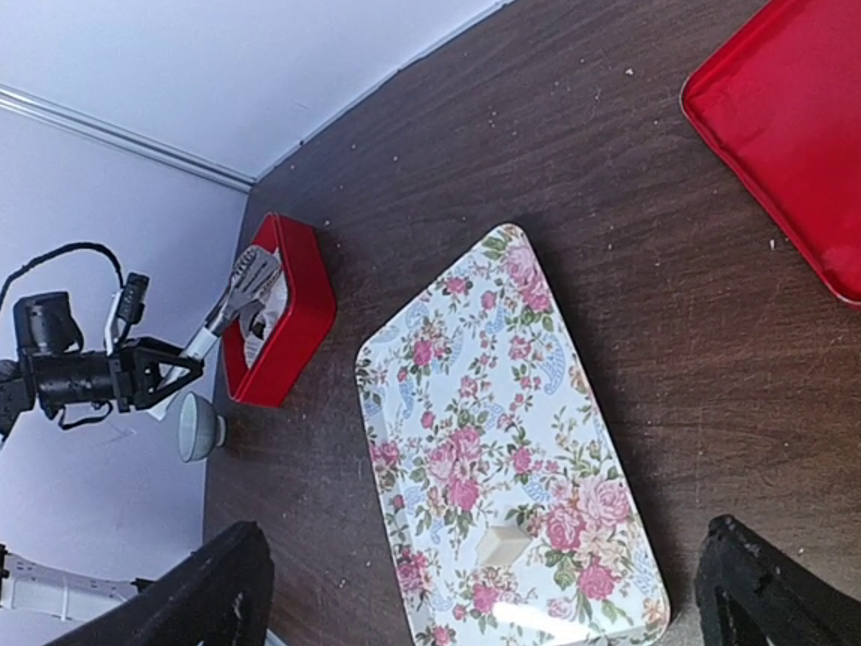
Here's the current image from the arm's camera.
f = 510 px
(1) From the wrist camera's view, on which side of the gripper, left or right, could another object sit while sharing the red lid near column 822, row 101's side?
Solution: right
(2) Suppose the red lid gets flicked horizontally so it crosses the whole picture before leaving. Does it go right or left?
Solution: left
